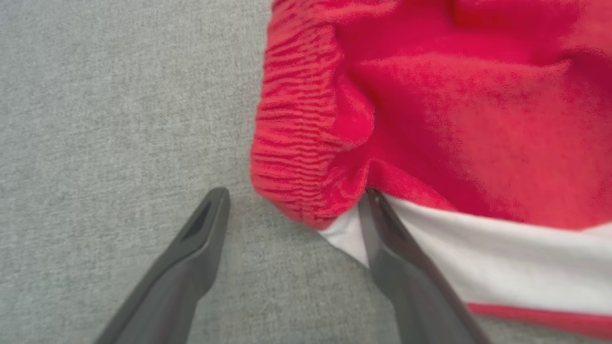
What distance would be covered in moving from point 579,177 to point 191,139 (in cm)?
12.5

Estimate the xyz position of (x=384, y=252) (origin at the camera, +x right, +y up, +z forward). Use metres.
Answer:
(0.020, -0.020, 0.082)

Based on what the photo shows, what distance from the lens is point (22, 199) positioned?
114mm

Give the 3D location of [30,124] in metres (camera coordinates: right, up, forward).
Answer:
(-0.119, 0.021, 0.129)

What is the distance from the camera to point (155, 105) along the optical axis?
12.5 centimetres

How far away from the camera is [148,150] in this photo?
11.7 centimetres

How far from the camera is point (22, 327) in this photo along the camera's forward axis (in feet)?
0.313

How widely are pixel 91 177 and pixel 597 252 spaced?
0.164 metres

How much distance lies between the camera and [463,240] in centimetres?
9.9

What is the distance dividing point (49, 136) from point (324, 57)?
0.120 m

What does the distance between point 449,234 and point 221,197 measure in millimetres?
69

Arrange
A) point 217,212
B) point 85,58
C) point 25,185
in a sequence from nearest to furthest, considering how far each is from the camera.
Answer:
point 217,212, point 25,185, point 85,58

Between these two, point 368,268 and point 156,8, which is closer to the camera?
point 368,268

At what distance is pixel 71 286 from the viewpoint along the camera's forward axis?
0.100m

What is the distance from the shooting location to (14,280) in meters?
0.102

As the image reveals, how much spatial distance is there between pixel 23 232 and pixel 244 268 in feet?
0.281

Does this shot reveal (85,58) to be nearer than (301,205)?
No

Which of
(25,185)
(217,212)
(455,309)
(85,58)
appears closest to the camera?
(455,309)

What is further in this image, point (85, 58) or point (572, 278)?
point (85, 58)

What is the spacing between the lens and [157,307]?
63 mm

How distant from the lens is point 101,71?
13.6cm

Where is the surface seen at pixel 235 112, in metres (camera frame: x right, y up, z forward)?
(-0.027, 0.023, 0.121)

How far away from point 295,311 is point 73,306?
0.239 feet
